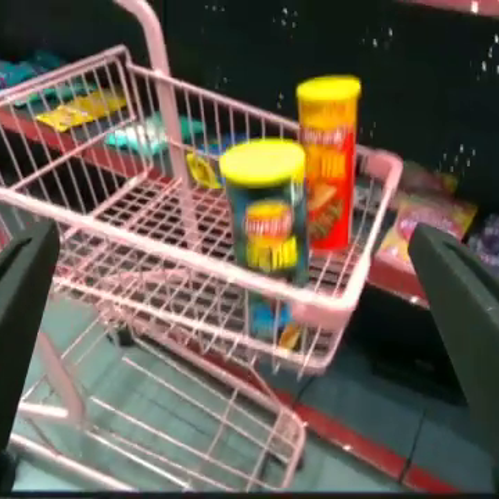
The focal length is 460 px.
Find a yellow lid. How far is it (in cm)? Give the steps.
Position in the image: (264, 161)
Edge pixels: (219, 162), (304, 162)
Span in pixels = 304 - 219 = 85 px
Real span ≈ 6.6 cm
Depth = focal length × real span / span in pixels = 460 × 6.6 / 85 = 35.7 cm
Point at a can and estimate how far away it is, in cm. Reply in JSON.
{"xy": [329, 94], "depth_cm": 48.0}
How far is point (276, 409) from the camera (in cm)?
95.7
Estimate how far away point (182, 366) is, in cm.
114.9
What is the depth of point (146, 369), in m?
1.142
